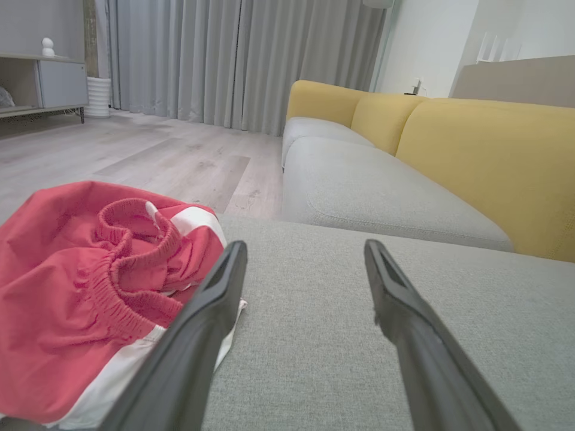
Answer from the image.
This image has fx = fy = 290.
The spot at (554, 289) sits 38.5 centimeters from the camera.
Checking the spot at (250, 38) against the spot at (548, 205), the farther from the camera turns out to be the spot at (250, 38).
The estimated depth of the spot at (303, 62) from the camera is 344.5 centimeters.
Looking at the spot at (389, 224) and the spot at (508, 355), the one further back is the spot at (389, 224).
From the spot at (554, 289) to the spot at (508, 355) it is 22.1 centimeters.
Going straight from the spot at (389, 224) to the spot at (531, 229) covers 39.5 centimeters.
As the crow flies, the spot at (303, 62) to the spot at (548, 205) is 331.3 centimeters.
